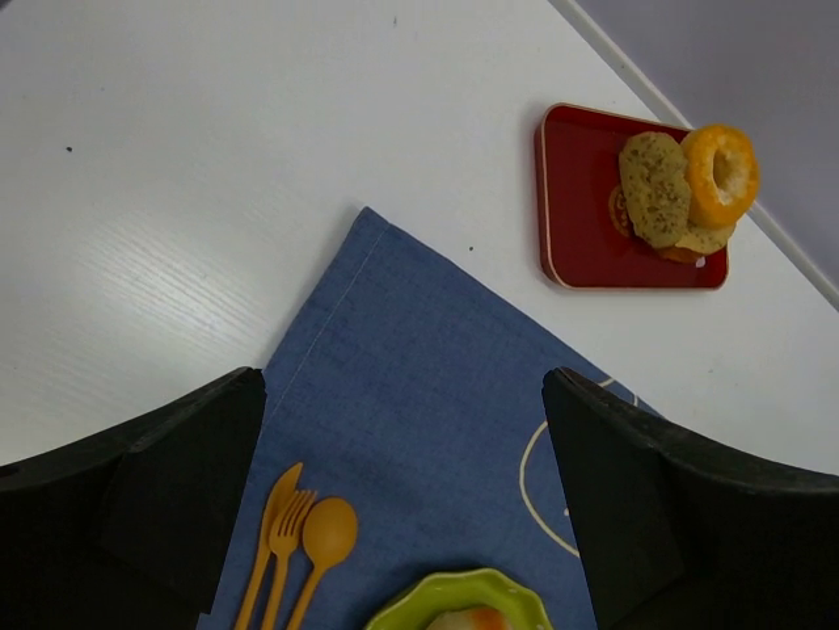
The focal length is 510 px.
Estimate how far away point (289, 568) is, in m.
0.344
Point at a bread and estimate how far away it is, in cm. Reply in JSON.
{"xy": [650, 160], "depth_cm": 46.2}
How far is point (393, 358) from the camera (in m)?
0.382
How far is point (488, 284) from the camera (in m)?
0.427
